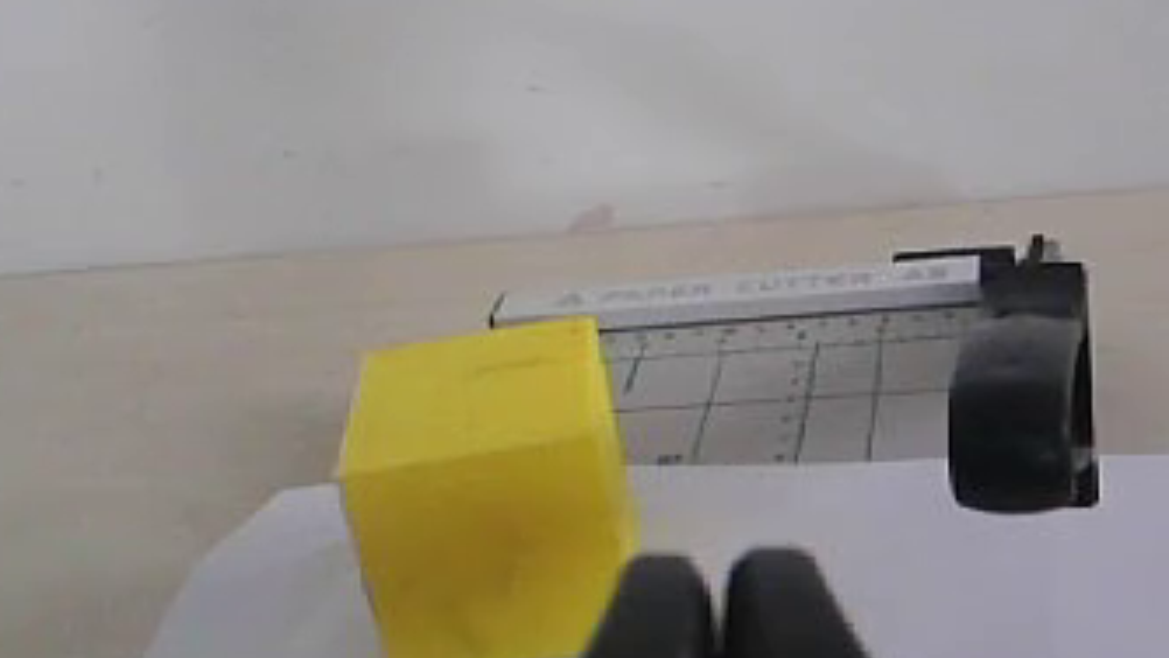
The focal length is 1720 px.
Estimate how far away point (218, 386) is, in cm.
66.5
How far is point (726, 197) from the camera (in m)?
0.71
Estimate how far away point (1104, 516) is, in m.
0.42
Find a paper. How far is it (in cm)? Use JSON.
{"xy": [1030, 628], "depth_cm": 39.1}
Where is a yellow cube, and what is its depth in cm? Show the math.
Pixel: (488, 488)
Opposite edges: (352, 524), (624, 475)
Size in the image = sqrt((624 - 352)^2 + (524 - 475)^2) = 276 px
Real size ≈ 6.3 cm
Depth = focal length * real size / size in the image = 1720 * 6.3 / 276 = 39.3 cm
